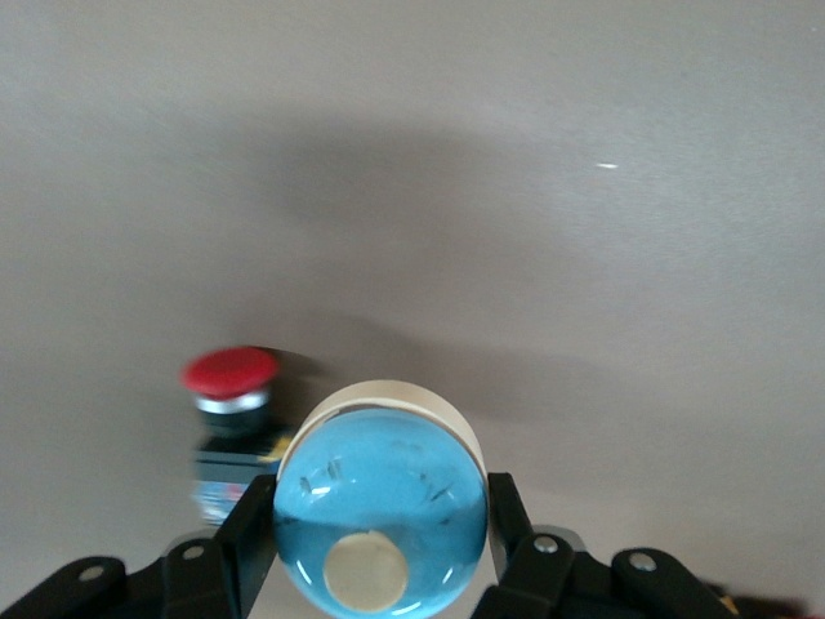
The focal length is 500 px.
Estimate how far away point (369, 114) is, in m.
0.202
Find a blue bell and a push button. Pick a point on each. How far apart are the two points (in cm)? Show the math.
Blue bell: at (382, 510), depth ~ 12.0 cm
Push button: at (231, 378), depth ~ 21.0 cm
Gap across the image ~ 7.2 cm
Depth gap = 21.0 - 12.0 = 9.0 cm
Distance = sqrt(gap across the image**2 + depth gap**2) = sqrt(7.2**2 + 9.0**2) = 11.5 cm
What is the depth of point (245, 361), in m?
0.219
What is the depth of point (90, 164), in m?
0.223
